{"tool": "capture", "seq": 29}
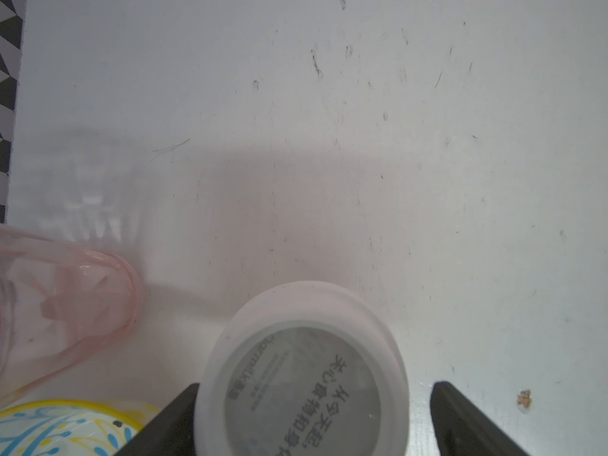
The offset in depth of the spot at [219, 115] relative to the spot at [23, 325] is 9.0 cm.
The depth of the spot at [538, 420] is 14.5 cm.
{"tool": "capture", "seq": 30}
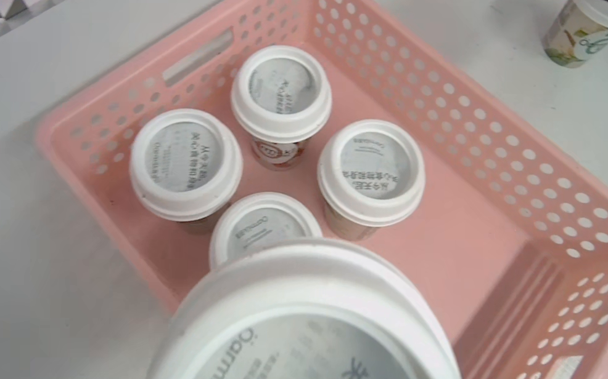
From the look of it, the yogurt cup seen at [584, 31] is 41.4 cm from the camera.
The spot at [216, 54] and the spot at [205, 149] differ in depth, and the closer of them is the spot at [205, 149].
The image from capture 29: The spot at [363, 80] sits 17.3 cm from the camera.
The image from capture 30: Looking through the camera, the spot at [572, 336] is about 28.3 cm away.
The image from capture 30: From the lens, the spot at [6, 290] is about 29.2 cm away.
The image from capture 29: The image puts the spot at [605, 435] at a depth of 14.3 cm.
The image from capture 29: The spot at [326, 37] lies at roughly 17.8 cm from the camera.
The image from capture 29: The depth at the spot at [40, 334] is 9.0 cm.
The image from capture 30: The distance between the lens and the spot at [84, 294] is 29.8 cm.
